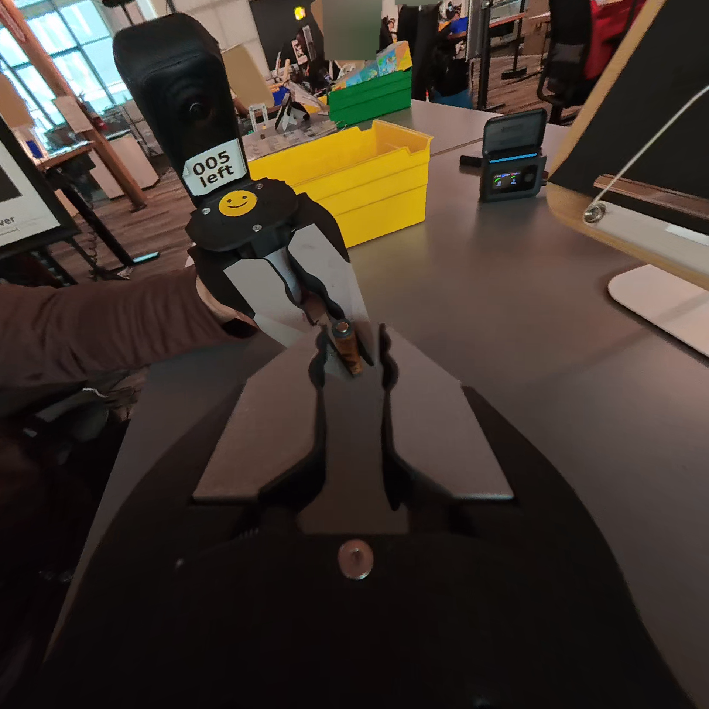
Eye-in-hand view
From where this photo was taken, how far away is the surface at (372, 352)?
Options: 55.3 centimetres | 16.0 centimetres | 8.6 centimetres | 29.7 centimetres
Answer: 16.0 centimetres
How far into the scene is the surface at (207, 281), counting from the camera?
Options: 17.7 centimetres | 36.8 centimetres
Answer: 17.7 centimetres
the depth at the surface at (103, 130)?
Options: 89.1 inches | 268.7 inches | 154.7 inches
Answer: 154.7 inches
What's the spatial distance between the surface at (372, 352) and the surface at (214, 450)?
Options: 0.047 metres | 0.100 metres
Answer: 0.100 metres
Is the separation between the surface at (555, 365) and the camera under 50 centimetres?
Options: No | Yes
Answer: Yes
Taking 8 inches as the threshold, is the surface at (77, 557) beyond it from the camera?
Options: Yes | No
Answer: Yes
